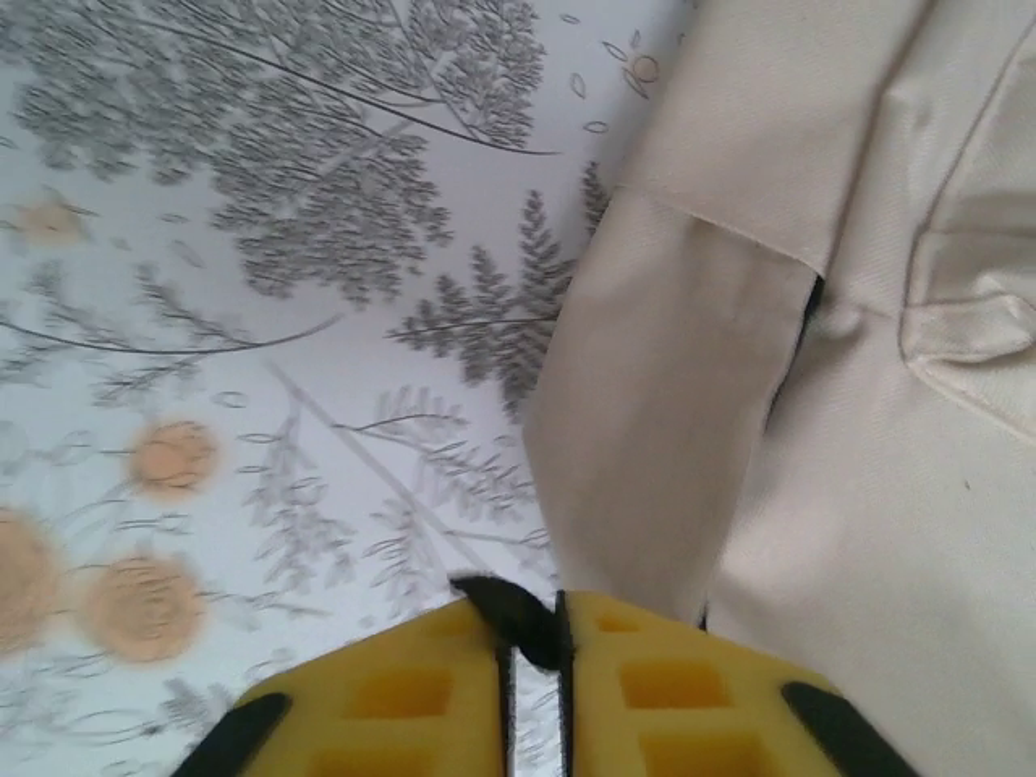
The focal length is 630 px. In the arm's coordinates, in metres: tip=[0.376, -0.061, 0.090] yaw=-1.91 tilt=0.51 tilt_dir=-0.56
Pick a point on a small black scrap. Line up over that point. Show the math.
Small black scrap: pixel (515, 612)
Spot straight below the gripper: (500, 531)
Offset right in the image ≈ -0.004 m
Offset up in the image ≈ 0.006 m, ignoring height (the point only appears below the landing spot because of the viewpoint)
Image right, in the arm's axes = (cos(yaw), sin(yaw)) = (cos(-1.91), sin(-1.91)) = (-0.333, -0.943)
Image up, in the arm's axes = (-sin(yaw), cos(yaw)) = (0.943, -0.333)
Move = offset right × image right + offset up × image up = -0.004 × (-0.333, -0.943) + 0.006 × (0.943, -0.333) = (0.007, 0.002) m
Target = tip + move = (0.376, -0.061) + (0.007, 0.002) = (0.383, -0.059) m
Length of the move = √(0.007² + 0.002²) = 0.007 m
Lined up to begin with (within 0.02 m)? 0.007 < 0.02, so yes
